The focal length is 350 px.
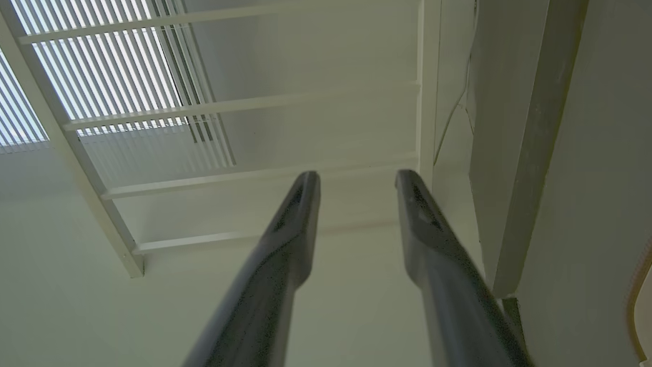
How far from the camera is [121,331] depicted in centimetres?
104.3

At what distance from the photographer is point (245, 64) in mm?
955

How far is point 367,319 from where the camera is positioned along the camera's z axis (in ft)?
3.264

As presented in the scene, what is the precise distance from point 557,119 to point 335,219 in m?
0.612

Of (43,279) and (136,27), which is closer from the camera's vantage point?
(136,27)

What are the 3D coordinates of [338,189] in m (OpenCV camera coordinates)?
(0.040, 0.019, 1.055)

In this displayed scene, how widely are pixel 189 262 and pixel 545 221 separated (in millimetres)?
961

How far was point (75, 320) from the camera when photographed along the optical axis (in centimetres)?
106.3

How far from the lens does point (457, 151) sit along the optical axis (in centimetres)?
104.1

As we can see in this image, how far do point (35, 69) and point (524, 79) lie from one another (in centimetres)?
101.1

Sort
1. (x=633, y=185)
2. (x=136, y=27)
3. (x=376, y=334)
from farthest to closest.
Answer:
(x=376, y=334), (x=136, y=27), (x=633, y=185)

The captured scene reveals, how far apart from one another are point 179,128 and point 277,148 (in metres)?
0.284

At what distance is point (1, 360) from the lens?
3.458ft

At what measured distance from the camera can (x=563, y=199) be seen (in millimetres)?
693

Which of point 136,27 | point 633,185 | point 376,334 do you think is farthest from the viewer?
point 376,334

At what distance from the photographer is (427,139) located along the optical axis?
834mm

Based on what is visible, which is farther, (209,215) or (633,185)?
(209,215)

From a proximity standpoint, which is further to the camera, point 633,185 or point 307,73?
point 307,73

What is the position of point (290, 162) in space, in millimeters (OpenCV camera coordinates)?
(-110, -68, 1114)

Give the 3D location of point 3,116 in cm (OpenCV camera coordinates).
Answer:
(-100.2, -20.6, 109.1)

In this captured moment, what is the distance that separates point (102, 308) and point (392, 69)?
108.8 cm

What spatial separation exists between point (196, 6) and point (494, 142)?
0.817 m

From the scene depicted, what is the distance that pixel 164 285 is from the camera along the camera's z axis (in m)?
1.062
